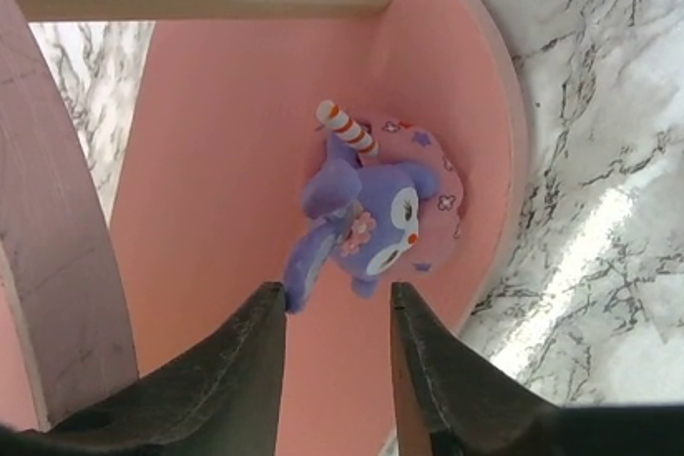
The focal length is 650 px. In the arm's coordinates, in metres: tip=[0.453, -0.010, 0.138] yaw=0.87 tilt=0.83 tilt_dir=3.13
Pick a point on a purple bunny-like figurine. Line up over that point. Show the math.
Purple bunny-like figurine: pixel (361, 206)
Spot straight below the gripper: (498, 213)
Offset right in the picture ≈ -0.022 m
Offset up in the picture ≈ 0.010 m
Picture right, in the arm's axes = (cos(yaw), sin(yaw)) = (cos(0.87), sin(0.87)) = (0.645, 0.764)
Picture up, in the arm's axes = (-sin(yaw), cos(yaw)) = (-0.764, 0.645)
Move = offset right × picture right + offset up × picture up = -0.022 × (0.645, 0.764) + 0.010 × (-0.764, 0.645) = (-0.022, -0.010) m
Target = tip + move = (0.453, -0.010) + (-0.022, -0.010) = (0.431, -0.020) m
Distance to move = √((-0.022)² + (-0.010)²) = 0.024 m
Lined up before moving (within 0.02 m)? 0.024 ≥ 0.02, so no
